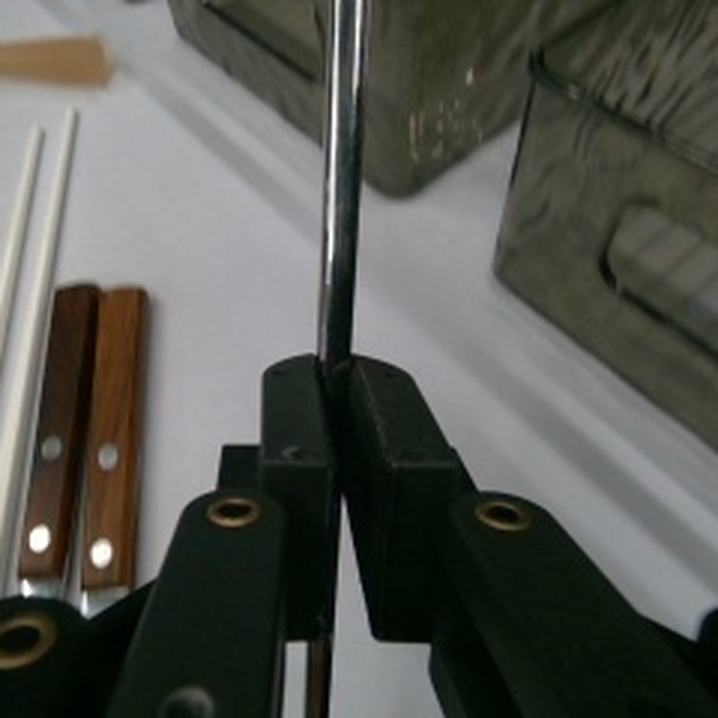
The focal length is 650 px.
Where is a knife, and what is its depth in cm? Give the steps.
Position in the image: (109, 522)
Endpoints: (89, 450), (139, 453)
Size in the image = sqrt((139 - 89)^2 + (453 - 450)^2) = 50 px
True size ≈ 1.4 cm
Distance from the camera = focal length * true size / size in the image = 650 * 1.4 / 50 = 18.2 cm
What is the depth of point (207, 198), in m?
0.24
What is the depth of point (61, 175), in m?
0.26
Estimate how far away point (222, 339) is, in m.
0.21
